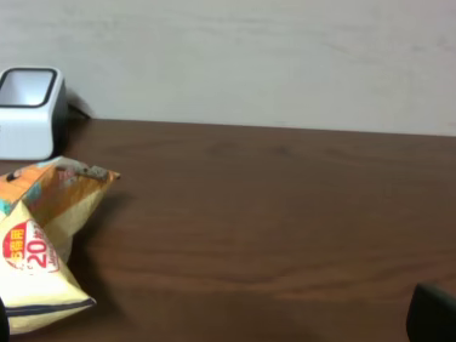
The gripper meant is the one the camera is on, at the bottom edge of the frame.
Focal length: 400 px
Input: What's the distance between the gripper's fingertips and the snack bag @ (13, 267) (metres)? A rough figure will do. Leave out the unit.
Output: 0.17
